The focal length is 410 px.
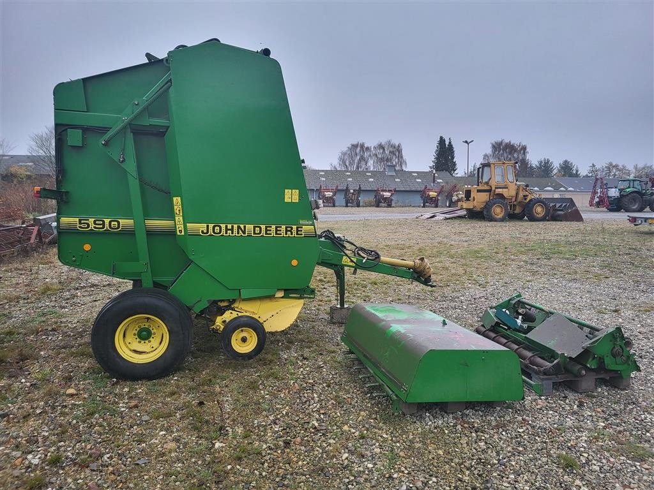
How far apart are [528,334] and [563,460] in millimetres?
1777

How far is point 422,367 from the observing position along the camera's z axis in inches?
131

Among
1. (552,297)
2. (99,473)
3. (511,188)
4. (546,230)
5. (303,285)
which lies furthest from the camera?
(511,188)

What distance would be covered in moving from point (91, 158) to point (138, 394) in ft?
8.01

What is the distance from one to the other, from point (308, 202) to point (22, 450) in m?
3.22

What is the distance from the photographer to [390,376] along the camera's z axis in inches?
144

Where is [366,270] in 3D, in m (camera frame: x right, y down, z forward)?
(0.51, 0.33, 5.34)

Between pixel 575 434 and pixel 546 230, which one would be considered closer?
pixel 575 434

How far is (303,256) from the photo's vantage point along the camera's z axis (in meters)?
4.61

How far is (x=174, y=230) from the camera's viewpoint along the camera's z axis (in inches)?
176

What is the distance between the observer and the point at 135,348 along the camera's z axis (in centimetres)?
412

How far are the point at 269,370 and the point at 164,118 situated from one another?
2.91 metres

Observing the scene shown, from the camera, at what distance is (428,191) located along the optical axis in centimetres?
4634

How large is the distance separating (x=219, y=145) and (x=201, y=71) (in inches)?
30.3

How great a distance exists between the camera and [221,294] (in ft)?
14.6

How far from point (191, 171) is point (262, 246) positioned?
1058mm

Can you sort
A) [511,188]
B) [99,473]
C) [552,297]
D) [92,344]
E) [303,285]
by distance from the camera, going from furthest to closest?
[511,188]
[552,297]
[303,285]
[92,344]
[99,473]

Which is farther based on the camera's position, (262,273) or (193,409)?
(262,273)

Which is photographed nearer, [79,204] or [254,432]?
[254,432]

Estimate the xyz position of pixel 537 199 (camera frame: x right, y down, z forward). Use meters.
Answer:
(10.40, -2.26, 20.19)

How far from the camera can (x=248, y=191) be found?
171 inches

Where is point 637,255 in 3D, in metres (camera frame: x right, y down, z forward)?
(8.32, 0.28, 10.97)

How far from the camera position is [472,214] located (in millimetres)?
21578
